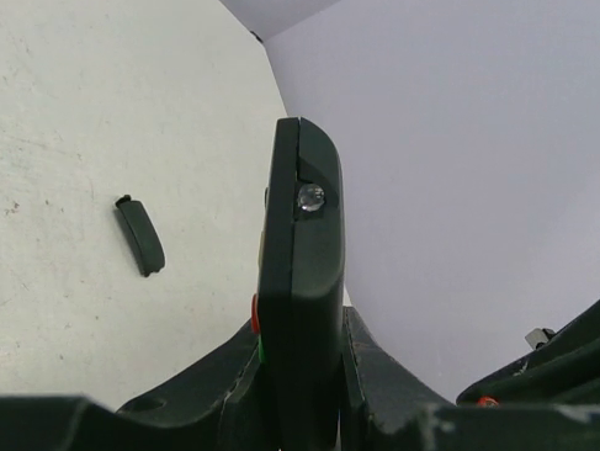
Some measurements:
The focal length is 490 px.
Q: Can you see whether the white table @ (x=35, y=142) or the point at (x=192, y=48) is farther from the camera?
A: The point at (x=192, y=48)
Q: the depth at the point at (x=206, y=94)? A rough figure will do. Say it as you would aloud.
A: Sixty-two centimetres
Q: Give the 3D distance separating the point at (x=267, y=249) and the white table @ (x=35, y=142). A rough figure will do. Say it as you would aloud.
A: Thirty centimetres
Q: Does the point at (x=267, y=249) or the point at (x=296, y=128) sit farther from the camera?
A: The point at (x=296, y=128)
